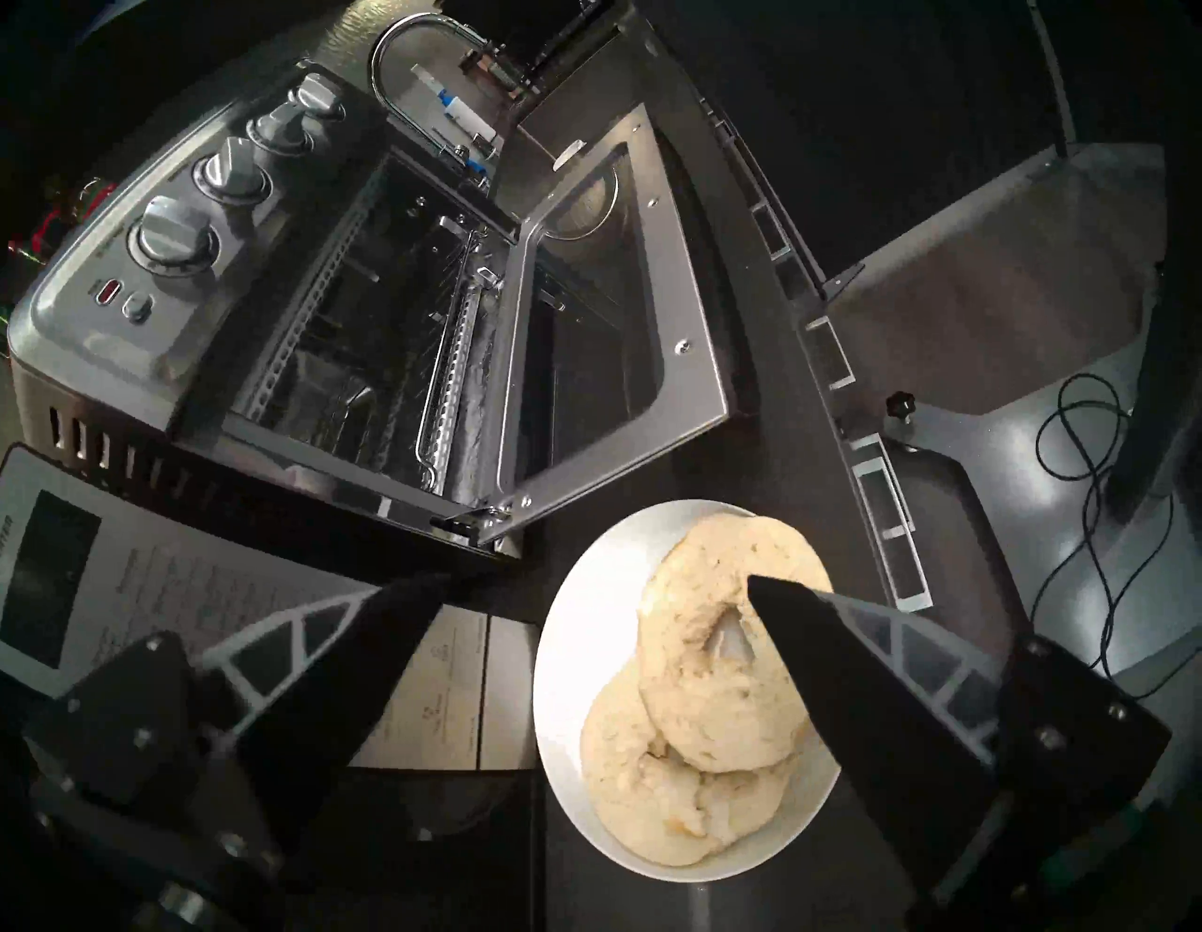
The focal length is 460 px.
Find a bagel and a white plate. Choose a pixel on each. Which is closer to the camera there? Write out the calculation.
Bagel: pixel (732, 713), depth ≈ 17.3 cm
White plate: pixel (590, 632), depth ≈ 27.2 cm
Compare the depths: 17.3 < 27.2
Answer: bagel
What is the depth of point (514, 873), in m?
0.21
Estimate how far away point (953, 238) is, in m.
1.07
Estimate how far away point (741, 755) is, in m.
0.16
